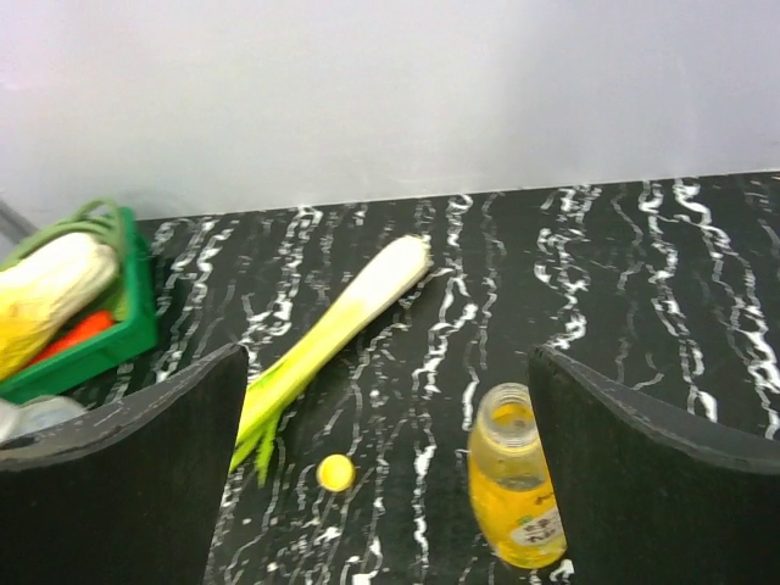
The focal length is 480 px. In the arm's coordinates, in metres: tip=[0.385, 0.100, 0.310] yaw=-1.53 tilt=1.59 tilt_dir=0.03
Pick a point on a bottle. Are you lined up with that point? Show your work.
Bottle: at (510, 486)
Where the gripper would land if lowered vertically: (492, 567)
Offset right in the image ≈ 0.027 m
Offset up in the image ≈ 0.002 m
Image right, in the arm's axes = (cos(yaw), sin(yaw)) = (cos(-1.53), sin(-1.53)) = (0.041, -0.999)
Image up, in the arm's axes = (-sin(yaw), cos(yaw)) = (0.999, 0.041)
Move = offset right * image right + offset up * image up = 0.027 * (0.041, -0.999) + 0.002 * (0.999, 0.041) = (0.003, -0.027) m
New position = tip + move = (0.385, 0.100) + (0.003, -0.027) = (0.388, 0.073) m
Distance to move = sqrt(0.003^2 + (-0.027)^2) = 0.027 m
Lined up (within 0.02 m)? 0.027 >= 0.02, so no
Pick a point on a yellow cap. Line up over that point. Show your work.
Yellow cap: at (336, 469)
Where the gripper would land if lowered vertically: (492, 567)
Offset right in the image ≈ -0.126 m
Offset up in the image ≈ 0.082 m
Image right, in the arm's axes = (cos(yaw), sin(yaw)) = (cos(-1.53), sin(-1.53)) = (0.041, -0.999)
Image up, in the arm's axes = (-sin(yaw), cos(yaw)) = (0.999, 0.041)
Move = offset right * image right + offset up * image up = -0.126 * (0.041, -0.999) + 0.082 * (0.999, 0.041) = (0.077, 0.129) m
New position = tip + move = (0.385, 0.100) + (0.077, 0.129) = (0.462, 0.229) m
Distance to move = sqrt(0.077^2 + 0.129^2) = 0.150 m
Lined up before moving (within 0.02 m)? 0.150 >= 0.02, so no
